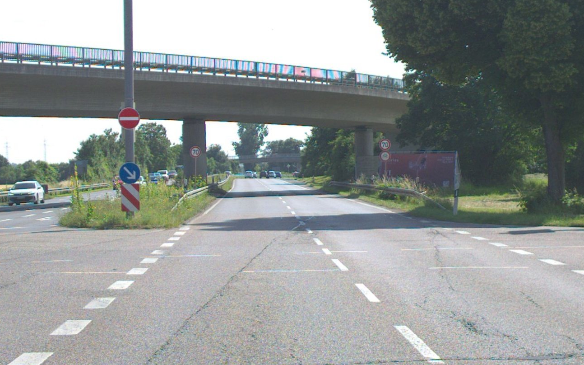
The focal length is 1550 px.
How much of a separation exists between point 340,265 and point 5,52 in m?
49.6

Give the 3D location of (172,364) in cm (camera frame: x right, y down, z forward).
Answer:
(-95, 143, 1225)

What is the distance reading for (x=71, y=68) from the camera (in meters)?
76.4

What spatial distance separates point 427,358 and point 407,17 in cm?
4079

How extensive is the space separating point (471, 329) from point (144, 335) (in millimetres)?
3182

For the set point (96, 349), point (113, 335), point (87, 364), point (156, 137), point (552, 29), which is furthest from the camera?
point (552, 29)

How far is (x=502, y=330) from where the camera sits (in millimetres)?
15018

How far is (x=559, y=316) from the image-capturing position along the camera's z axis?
16328 mm

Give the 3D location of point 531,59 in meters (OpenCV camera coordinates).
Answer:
(7.77, -3.96, 50.29)

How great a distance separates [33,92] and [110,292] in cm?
6072

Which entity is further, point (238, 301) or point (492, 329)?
point (238, 301)

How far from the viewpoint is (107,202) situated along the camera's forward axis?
160ft

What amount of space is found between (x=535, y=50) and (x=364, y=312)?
3480 centimetres

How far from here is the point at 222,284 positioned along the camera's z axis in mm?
20942

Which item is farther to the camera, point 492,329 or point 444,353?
point 492,329

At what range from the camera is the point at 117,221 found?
138 ft

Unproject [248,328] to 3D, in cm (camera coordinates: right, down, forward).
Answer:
(-42, 141, 1506)

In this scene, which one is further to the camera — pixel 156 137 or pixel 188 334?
pixel 156 137

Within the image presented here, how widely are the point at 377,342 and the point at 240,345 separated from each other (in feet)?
4.12

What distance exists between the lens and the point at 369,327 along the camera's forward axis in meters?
15.2

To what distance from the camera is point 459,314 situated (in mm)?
16675

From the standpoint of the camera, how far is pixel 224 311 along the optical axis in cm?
1712

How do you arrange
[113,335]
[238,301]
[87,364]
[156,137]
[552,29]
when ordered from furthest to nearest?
[552,29] → [156,137] → [238,301] → [113,335] → [87,364]
